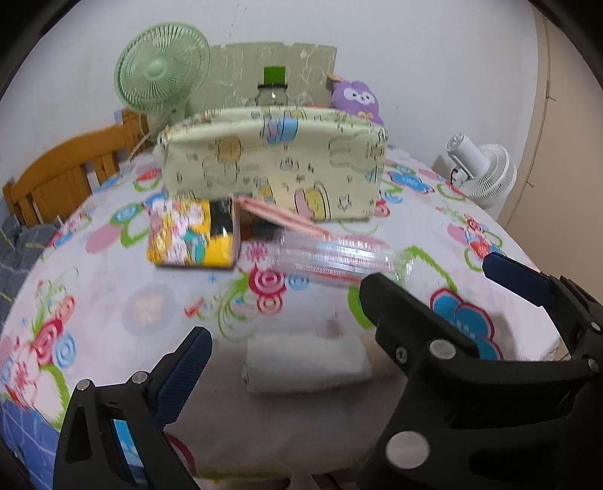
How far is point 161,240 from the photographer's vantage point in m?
0.15

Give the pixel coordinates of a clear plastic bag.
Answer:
[335, 258]

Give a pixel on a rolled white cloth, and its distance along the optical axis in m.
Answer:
(307, 364), 0.104 m

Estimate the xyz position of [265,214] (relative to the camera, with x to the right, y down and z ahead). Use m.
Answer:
(-0.027, -0.034, 0.159)

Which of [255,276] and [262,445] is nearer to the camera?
[262,445]

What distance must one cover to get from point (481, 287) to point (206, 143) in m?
0.27

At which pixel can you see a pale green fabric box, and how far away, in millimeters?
[275,162], 172 millimeters

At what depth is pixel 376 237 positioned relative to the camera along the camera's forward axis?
213 millimetres

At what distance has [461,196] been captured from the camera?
1.085 ft

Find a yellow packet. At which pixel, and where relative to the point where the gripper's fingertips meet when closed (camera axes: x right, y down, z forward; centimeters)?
(192, 238), offset (-8.1, -5.3, 2.5)

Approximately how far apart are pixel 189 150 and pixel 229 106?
53.5 centimetres

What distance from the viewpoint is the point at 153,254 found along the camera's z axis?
15.3cm

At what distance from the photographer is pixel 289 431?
0.09 m

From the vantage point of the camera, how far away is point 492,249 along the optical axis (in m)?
0.22

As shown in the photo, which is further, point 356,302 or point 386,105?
point 386,105

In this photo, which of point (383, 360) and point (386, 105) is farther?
point (386, 105)

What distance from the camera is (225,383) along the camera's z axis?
109mm

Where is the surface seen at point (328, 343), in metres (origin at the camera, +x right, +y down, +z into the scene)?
(0.013, 0.042, 0.115)

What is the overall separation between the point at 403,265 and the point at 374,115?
1.665 ft

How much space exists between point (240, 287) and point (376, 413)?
12.0 centimetres

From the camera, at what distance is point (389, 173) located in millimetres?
357
